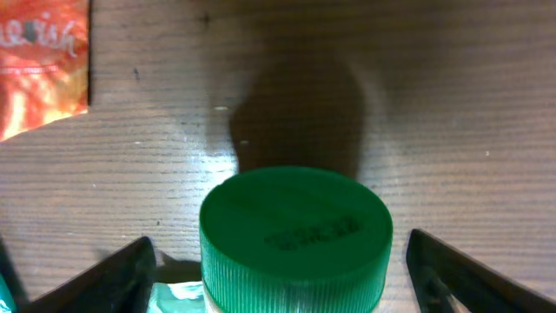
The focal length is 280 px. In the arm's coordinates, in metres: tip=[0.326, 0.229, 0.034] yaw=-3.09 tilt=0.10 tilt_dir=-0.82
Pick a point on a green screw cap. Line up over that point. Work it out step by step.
Green screw cap: at (296, 224)
Spot straight below the gripper: (274, 258)
Gap right in the picture ≈ 0.007 m
Gap up in the picture ≈ 0.014 m
Picture right, in the arm's axes = (cos(yaw), sin(yaw)) = (cos(-3.09), sin(-3.09)) = (-0.999, -0.052)
Picture up, in the arm's axes = (-sin(yaw), cos(yaw)) = (0.052, -0.999)
Move = gap right × picture right + gap up × picture up = 0.007 × (-0.999, -0.052) + 0.014 × (0.052, -0.999) = (-0.006, -0.014) m
Goal = tip + move = (0.326, 0.229) + (-0.006, -0.014) = (0.320, 0.215) m
Distance to move = √((-0.006)² + (-0.014)²) = 0.015 m
Lined up already (within 0.02 m)? 0.015 < 0.02, so yes
